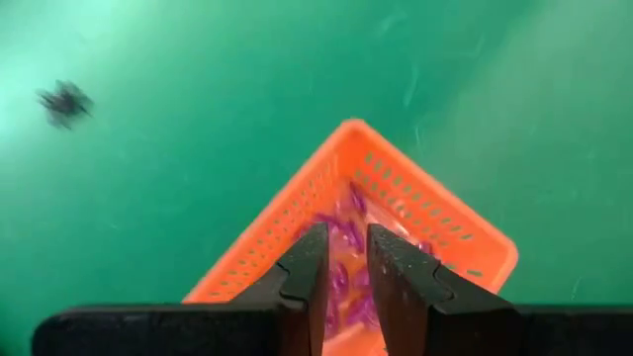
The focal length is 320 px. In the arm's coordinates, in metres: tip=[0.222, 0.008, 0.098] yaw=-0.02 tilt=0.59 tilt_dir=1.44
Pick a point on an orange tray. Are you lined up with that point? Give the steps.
Orange tray: at (357, 157)
Spot straight below the gripper: (323, 246)
Error right in the image ≈ 0.018 m
Error up in the image ≈ 0.050 m
Image right, in the arm's axes = (cos(yaw), sin(yaw)) = (cos(-0.02), sin(-0.02)) = (1.000, -0.020)
Image up, in the arm's axes = (-sin(yaw), cos(yaw)) = (0.020, 1.000)
Move = error right × image right + error up × image up = 0.018 × (1.000, -0.020) + 0.050 × (0.020, 1.000) = (0.019, 0.050) m
Goal = tip + move = (0.222, 0.008) + (0.019, 0.050) = (0.241, 0.058) m
Length of the move = √(0.019² + 0.050²) = 0.053 m
Lined up (within 0.02 m)? 0.053 ≥ 0.02, so no
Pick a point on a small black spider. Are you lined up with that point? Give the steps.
Small black spider: at (66, 103)
Spot straight below the gripper: (323, 246)
Error right in the image ≈ -0.184 m
Error up in the image ≈ 0.101 m
Image right, in the arm's axes = (cos(yaw), sin(yaw)) = (cos(-0.02), sin(-0.02)) = (1.000, -0.020)
Image up, in the arm's axes = (-sin(yaw), cos(yaw)) = (0.020, 1.000)
Move = error right × image right + error up × image up = -0.184 × (1.000, -0.020) + 0.101 × (0.020, 1.000) = (-0.182, 0.105) m
Goal = tip + move = (0.222, 0.008) + (-0.182, 0.105) = (0.040, 0.113) m
Length of the move = √((-0.182)² + 0.105²) = 0.210 m
Lined up (within 0.02 m)? 0.210 ≥ 0.02, so no
